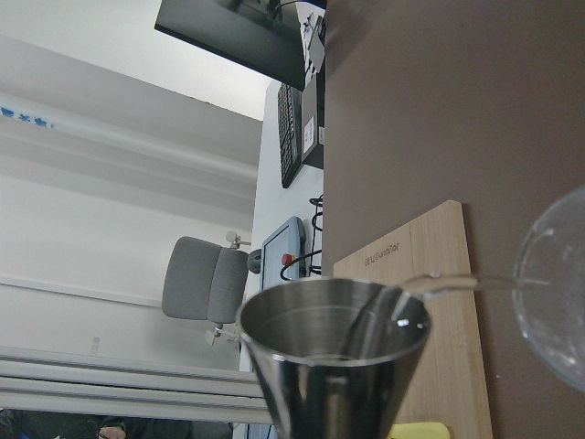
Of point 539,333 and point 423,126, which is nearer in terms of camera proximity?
point 539,333

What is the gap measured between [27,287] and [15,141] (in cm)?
87.6

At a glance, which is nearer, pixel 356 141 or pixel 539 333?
pixel 539 333

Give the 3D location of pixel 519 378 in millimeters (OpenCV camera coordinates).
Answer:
(184, 127, 344)

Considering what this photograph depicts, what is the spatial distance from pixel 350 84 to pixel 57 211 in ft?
7.21

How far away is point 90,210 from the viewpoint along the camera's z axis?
250.2 cm

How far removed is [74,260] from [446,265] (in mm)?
2370

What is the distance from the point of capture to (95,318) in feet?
7.55

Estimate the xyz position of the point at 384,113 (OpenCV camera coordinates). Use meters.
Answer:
(0.136, -0.161, 0.632)

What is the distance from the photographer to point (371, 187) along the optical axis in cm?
62.2

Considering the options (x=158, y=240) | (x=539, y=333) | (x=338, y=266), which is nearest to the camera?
(x=539, y=333)

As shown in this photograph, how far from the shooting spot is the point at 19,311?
2.16 meters

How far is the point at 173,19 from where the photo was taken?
81.5 cm

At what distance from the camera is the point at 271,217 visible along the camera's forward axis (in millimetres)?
1315

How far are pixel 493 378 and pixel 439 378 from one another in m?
0.05

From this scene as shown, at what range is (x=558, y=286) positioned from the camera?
14.3cm

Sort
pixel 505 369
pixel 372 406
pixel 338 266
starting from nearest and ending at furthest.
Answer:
pixel 372 406 → pixel 505 369 → pixel 338 266

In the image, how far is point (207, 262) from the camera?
235.2cm

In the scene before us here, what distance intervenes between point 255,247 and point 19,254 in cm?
157.3

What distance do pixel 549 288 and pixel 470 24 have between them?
0.46 meters

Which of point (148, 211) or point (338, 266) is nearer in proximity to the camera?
point (338, 266)

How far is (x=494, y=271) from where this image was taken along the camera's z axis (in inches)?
15.36

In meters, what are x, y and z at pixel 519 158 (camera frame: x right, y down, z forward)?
(0.209, -0.058, 0.392)
